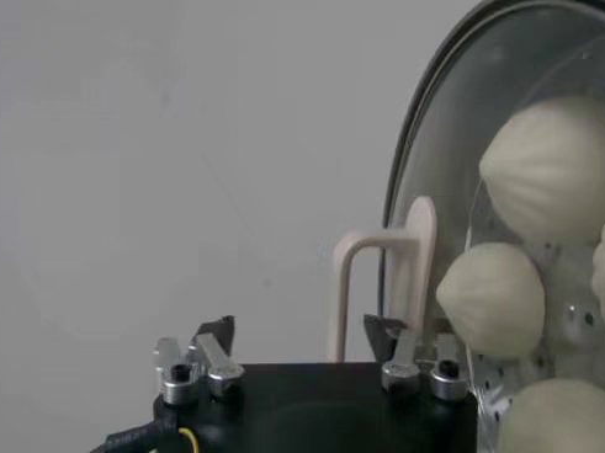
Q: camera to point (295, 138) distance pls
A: 50.3 centimetres.
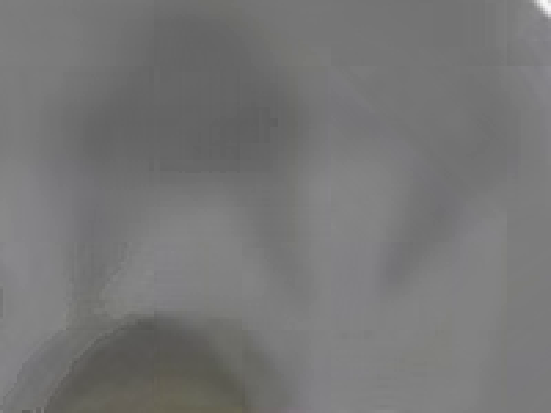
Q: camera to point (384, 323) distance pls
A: 28.6 centimetres.
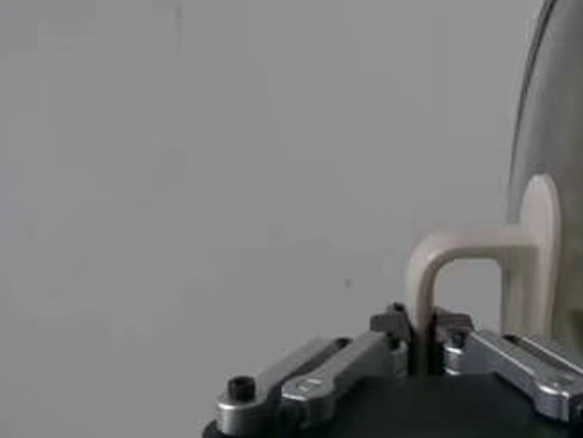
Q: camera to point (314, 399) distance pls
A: 15.7 centimetres.
